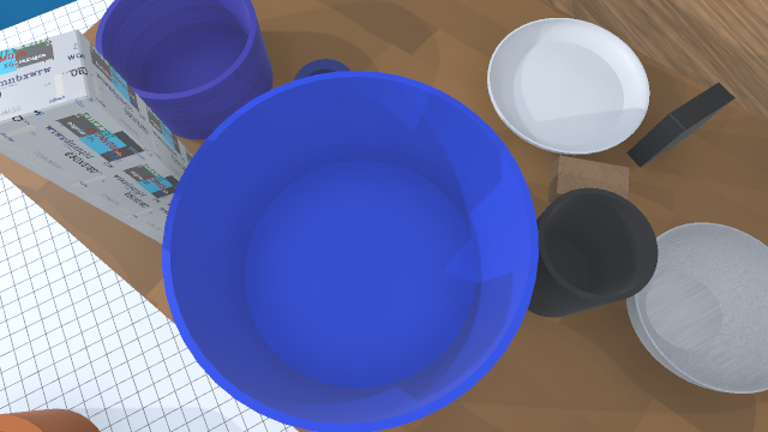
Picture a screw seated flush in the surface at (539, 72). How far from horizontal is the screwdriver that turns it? 90 degrees
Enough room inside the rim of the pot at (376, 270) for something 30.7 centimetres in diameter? no
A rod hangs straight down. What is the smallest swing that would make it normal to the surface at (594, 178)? 0 degrees
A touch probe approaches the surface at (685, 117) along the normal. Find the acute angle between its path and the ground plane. 90 degrees
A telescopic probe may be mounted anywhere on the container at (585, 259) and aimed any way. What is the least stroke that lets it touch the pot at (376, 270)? 0.4 centimetres
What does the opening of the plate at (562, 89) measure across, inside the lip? 12.8 centimetres
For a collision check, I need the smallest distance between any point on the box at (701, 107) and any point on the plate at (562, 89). 0.8 centimetres
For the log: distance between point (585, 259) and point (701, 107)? 13.0 centimetres
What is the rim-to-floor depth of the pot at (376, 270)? 9.0 centimetres
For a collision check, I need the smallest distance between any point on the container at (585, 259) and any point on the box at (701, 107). 8.6 centimetres
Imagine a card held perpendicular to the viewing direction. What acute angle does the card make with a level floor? 19 degrees
